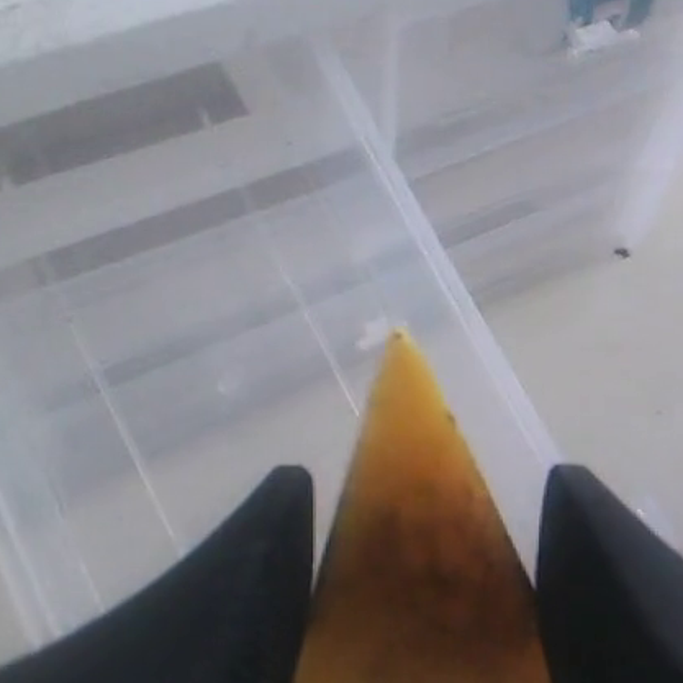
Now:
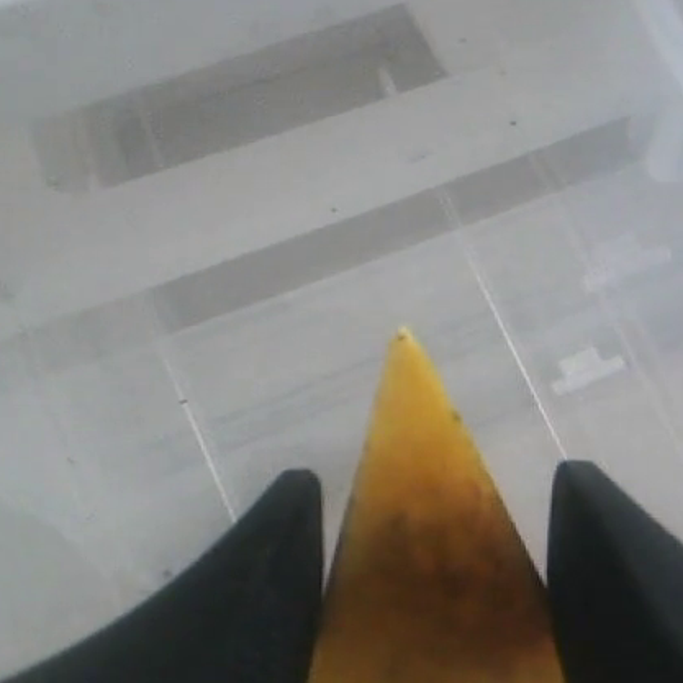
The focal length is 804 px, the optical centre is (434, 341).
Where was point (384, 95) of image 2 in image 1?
[202, 126]
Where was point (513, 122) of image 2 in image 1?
[289, 136]
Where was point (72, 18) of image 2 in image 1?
[4, 81]
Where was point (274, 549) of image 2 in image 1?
on the gripper
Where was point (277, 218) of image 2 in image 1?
[137, 203]
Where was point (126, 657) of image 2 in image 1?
on the gripper
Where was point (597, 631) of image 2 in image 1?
on the gripper
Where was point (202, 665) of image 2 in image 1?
on the gripper
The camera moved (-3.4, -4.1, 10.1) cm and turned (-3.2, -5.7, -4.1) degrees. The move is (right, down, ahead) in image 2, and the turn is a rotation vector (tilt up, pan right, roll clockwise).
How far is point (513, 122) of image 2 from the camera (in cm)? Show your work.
Same point in image 1: (289, 136)
Lens distortion: small
Corrected for the turn = (289, 136) rotated by (3.2, 5.7, 4.1) degrees = (385, 83)
Shift in x = 385 - 513 = -128 px
Pixels from centre = 385 - 434 = -49 px
Depth = (focal length * move right - pixels from centre * move ahead) / shift = (804 * (-3.4) - (-49) * 10.1) / (-128) = (-2733.6 - (-494.9)) / (-128) = -2238.7 / (-128) = 17.5 cm
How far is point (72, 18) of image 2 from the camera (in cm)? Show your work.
Same point in image 1: (4, 81)
Lens distortion: small
Corrected for the turn = (4, 81) rotated by (3.2, 5.7, 4.1) degrees = (115, 17)
Shift in x = 115 - 72 = 43 px
Pixels from centre = 115 - 434 = -319 px
Depth = (focal length * move right - pixels from centre * move ahead) / shift = (804 * (-3.4) - (-319) * 10.1) / 43 = (-2733.6 - (-3221.9)) / 43 = 488.3 / 43 = 11.4 cm
